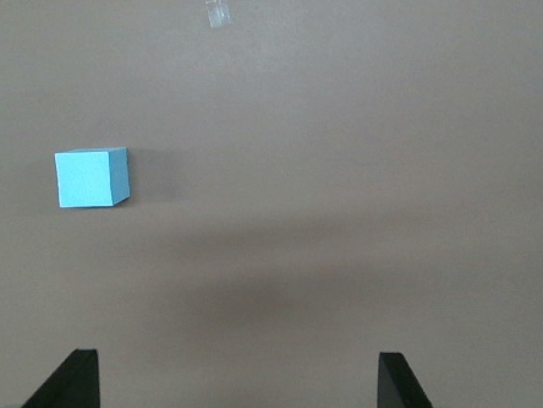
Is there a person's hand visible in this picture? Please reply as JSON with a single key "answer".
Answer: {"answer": "no"}
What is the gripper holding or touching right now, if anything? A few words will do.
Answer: Nothing
narrower than 60 millimetres, the blue block seen at (93,179)? Yes or no?
Answer: no
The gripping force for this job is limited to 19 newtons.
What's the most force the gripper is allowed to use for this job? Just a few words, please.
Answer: 19 newtons
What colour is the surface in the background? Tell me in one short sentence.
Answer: The surface is a brownish grey.
